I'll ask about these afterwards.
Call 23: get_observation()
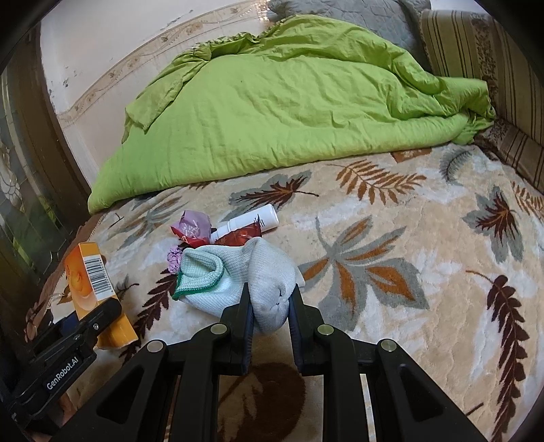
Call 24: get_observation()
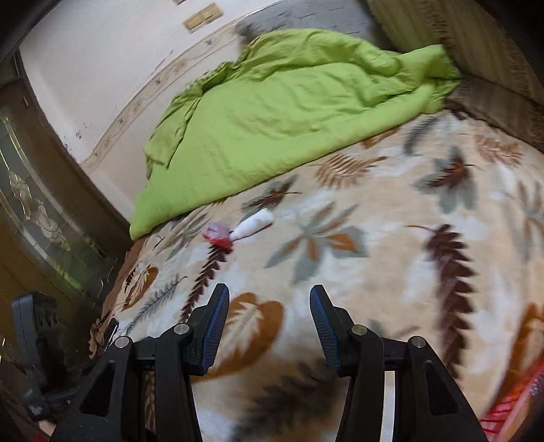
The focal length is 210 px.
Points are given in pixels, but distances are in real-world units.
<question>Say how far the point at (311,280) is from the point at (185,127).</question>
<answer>About 64.2 cm.</answer>
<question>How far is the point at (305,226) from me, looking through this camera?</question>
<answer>About 34.2 cm.</answer>
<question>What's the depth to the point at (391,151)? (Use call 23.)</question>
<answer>About 35.7 cm.</answer>
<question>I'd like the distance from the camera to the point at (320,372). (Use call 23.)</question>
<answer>About 6.6 cm.</answer>
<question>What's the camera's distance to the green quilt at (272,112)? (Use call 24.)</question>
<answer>About 53.2 cm.</answer>
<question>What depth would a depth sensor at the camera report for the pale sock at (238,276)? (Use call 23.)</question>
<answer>About 13.1 cm.</answer>
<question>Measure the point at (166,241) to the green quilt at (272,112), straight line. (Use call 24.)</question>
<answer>About 49.5 cm.</answer>
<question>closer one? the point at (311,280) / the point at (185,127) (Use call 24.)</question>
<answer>The point at (311,280).</answer>
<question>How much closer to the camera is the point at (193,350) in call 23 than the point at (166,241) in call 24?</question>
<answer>51.9 cm.</answer>
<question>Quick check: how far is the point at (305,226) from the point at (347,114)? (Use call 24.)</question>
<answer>About 38.7 cm.</answer>
